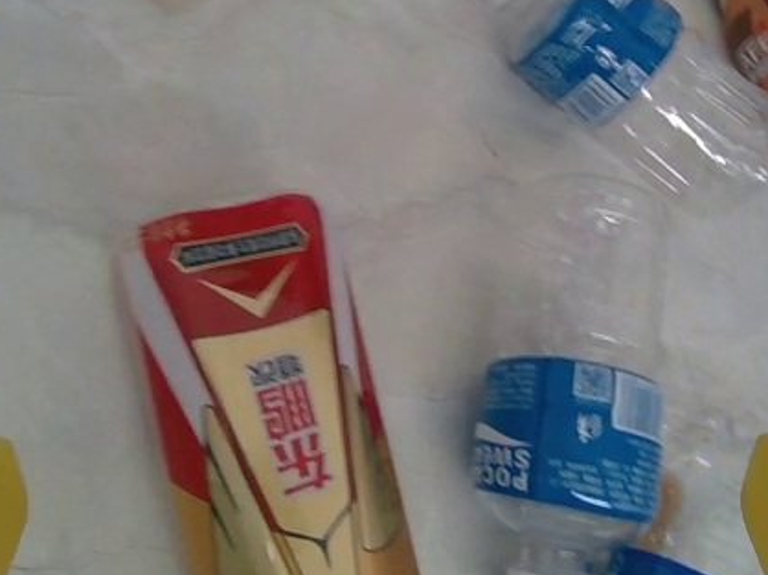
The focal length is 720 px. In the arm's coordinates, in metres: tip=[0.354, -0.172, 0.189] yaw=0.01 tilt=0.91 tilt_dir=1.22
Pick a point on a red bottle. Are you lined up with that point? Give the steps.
Red bottle: at (282, 423)
Where the gripper would land if lowered straight down: (204, 484)
Offset right in the image ≈ 0.017 m
Offset up in the image ≈ 0.016 m
Image right, in the arm's axes = (cos(yaw), sin(yaw)) = (cos(0.01), sin(0.01)) = (1.000, 0.010)
Image up, in the arm's axes = (-sin(yaw), cos(yaw)) = (-0.010, 1.000)
Move = offset right × image right + offset up × image up = 0.017 × (1.000, 0.010) + 0.016 × (-0.010, 1.000) = (0.017, 0.016) m
Goal = tip + move = (0.354, -0.172) + (0.017, 0.016) = (0.371, -0.156) m
Distance to move = √(0.017² + 0.016²) = 0.023 m
Lined up (within 0.02 m)? 0.023 ≥ 0.02, so no
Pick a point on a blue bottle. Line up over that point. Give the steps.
Blue bottle: at (572, 441)
Where the gripper would land if lowered straight down: (204, 484)
Offset right in the image ≈ 0.115 m
Offset up in the image ≈ 0.013 m
Image right, in the arm's axes = (cos(yaw), sin(yaw)) = (cos(0.01), sin(0.01)) = (1.000, 0.010)
Image up, in the arm's axes = (-sin(yaw), cos(yaw)) = (-0.010, 1.000)
Move = offset right × image right + offset up × image up = 0.115 × (1.000, 0.010) + 0.013 × (-0.010, 1.000) = (0.115, 0.014) m
Goal = tip + move = (0.354, -0.172) + (0.115, 0.014) = (0.469, -0.158) m
Distance to move = √(0.115² + 0.014²) = 0.116 m
Already lined up (within 0.02 m)? 0.116 ≥ 0.02, so no
